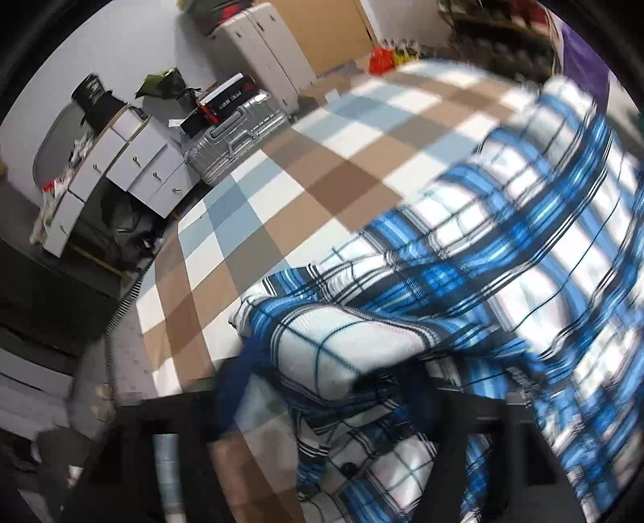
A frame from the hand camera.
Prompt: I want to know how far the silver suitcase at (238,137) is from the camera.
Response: 0.977 metres

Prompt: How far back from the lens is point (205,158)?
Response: 0.968 metres

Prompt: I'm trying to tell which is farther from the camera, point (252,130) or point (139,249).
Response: point (139,249)

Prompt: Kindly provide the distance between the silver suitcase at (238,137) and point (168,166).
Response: 0.457 metres

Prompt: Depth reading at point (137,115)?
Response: 0.817 metres

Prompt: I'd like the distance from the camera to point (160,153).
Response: 0.989 metres

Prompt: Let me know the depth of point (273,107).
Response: 0.967 metres

